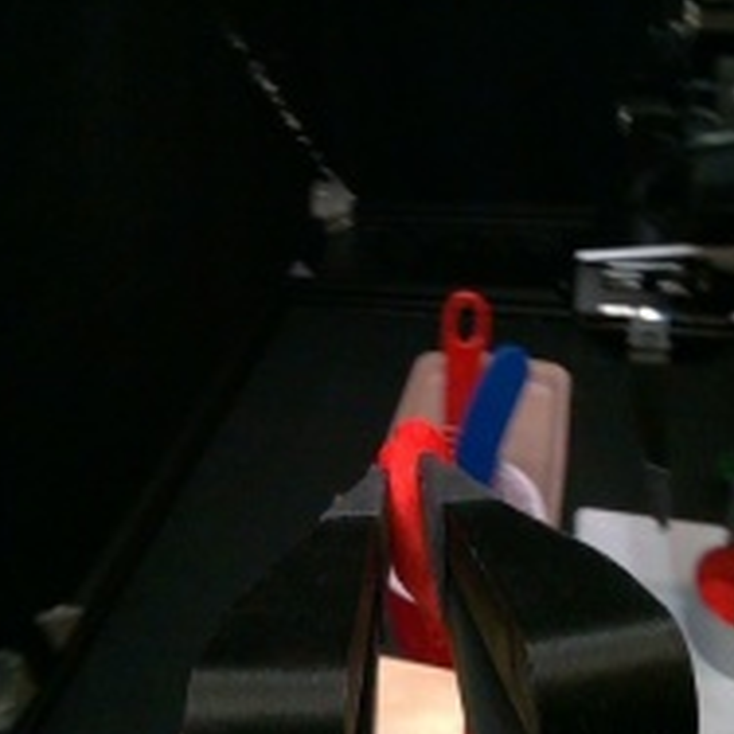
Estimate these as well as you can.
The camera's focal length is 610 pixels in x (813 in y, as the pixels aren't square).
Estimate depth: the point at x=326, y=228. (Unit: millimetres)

About 847mm

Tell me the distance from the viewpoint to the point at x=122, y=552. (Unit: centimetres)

About 50.3cm

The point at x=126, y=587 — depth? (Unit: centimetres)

About 49.5cm

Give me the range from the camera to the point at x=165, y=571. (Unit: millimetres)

About 499mm

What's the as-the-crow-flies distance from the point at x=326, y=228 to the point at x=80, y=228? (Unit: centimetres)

About 40.2cm

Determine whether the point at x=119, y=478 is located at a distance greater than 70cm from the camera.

No

